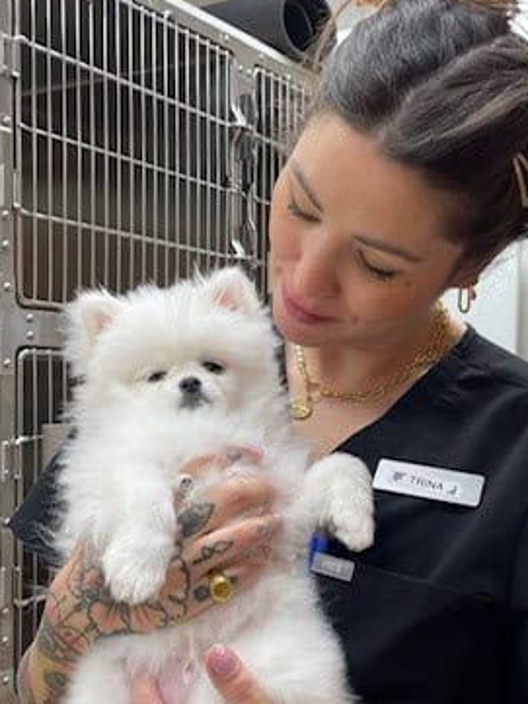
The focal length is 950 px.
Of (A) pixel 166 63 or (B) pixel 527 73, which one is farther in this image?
(A) pixel 166 63

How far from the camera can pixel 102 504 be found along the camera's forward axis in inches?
41.7

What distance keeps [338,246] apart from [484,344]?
0.20m

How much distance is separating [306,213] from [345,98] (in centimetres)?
11

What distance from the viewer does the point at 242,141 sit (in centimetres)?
207

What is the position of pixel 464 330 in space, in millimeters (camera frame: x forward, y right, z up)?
(986, 209, 22)

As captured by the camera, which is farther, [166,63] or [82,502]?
[166,63]

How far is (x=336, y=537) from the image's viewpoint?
88cm

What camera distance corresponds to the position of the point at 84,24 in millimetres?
1765

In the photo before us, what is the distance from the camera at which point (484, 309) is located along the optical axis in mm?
4592

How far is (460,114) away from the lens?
2.73 feet

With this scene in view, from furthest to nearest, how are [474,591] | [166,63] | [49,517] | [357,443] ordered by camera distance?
[166,63], [49,517], [357,443], [474,591]

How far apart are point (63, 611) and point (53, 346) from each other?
0.75 m

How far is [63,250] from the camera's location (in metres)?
1.71

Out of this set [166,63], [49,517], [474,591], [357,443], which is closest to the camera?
[474,591]

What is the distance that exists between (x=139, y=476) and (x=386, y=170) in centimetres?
45

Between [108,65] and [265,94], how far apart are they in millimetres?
449

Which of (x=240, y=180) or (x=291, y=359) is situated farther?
(x=240, y=180)

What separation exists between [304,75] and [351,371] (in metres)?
1.32

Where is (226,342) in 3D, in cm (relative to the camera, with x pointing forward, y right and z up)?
(121, -5, 1)

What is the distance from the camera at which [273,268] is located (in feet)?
3.19

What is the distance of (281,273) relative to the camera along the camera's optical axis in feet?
3.11

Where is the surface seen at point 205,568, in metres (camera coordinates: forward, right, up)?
(0.95, -0.06, -0.22)
